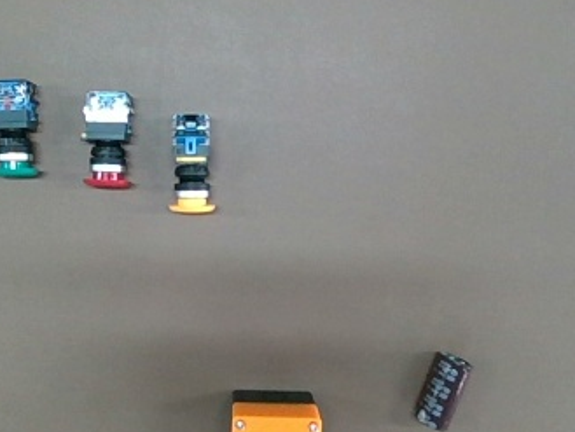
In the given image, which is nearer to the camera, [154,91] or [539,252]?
[154,91]

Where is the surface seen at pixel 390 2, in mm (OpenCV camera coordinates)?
(86, -180, 575)

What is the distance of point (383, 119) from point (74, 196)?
27.3cm

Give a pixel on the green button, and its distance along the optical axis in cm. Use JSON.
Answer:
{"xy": [9, 126], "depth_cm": 53.2}

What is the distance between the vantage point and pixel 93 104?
53.8 cm

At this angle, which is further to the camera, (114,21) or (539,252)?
(539,252)

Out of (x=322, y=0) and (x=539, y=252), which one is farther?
(x=539, y=252)

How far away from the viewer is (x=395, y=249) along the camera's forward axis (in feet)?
1.960

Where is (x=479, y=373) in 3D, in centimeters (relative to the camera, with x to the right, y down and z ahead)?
(17.0, 14.0, 61.5)

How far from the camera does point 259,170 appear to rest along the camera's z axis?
1.906 feet

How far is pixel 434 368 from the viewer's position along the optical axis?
0.605 meters

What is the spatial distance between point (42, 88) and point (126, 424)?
0.302 meters

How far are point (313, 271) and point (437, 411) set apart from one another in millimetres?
160

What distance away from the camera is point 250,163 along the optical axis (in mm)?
580

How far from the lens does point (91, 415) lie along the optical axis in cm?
59.1

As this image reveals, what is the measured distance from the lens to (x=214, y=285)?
0.588 m

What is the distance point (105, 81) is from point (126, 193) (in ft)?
0.317

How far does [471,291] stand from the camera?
60.7 cm
